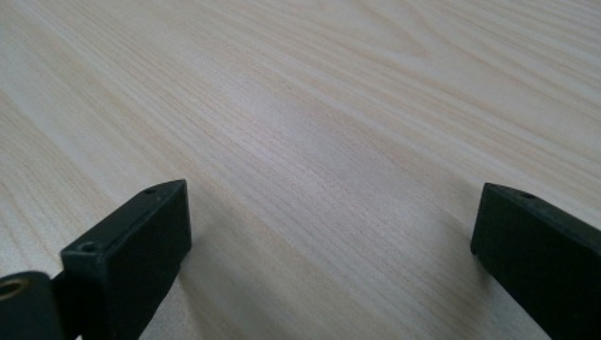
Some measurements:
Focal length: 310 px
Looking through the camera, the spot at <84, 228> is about 10 cm away.
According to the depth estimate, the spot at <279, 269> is 10 cm from the camera.
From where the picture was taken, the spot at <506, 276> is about 7 cm away.
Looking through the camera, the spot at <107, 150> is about 12 cm away.
